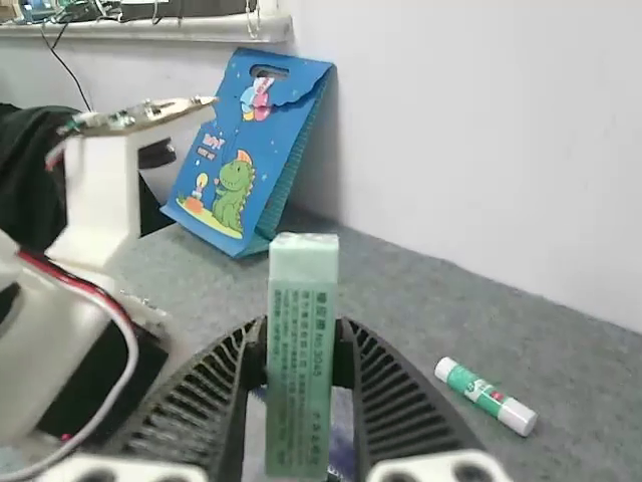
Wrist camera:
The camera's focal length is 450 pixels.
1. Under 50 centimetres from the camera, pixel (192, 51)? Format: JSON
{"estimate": false}
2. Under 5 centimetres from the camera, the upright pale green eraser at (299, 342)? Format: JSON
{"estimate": false}
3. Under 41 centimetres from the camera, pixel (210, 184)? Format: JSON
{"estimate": false}
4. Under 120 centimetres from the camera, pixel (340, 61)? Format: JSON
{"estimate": true}
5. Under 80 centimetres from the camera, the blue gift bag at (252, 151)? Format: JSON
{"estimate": true}
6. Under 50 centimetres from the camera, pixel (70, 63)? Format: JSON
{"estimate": false}
